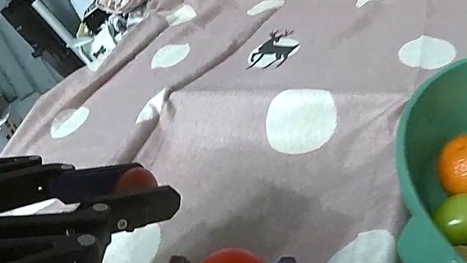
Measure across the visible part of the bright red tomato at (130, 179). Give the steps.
Physical size ~ 2.2 cm
Edge pixels: (115, 182), (154, 175)
Size in pixels = sqrt((154 - 115)**2 + (182 - 175)**2) = 40 px
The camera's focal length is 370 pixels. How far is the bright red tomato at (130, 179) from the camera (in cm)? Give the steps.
Distance = focal length * physical size / size in pixels = 370 * 2.2 / 40 = 20.4 cm
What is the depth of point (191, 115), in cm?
38.9
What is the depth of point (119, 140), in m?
0.442
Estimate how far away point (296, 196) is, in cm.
28.4
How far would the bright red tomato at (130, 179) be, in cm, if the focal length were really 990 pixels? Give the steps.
Distance = focal length * physical size / size in pixels = 990 * 2.2 / 40 = 54.5 cm
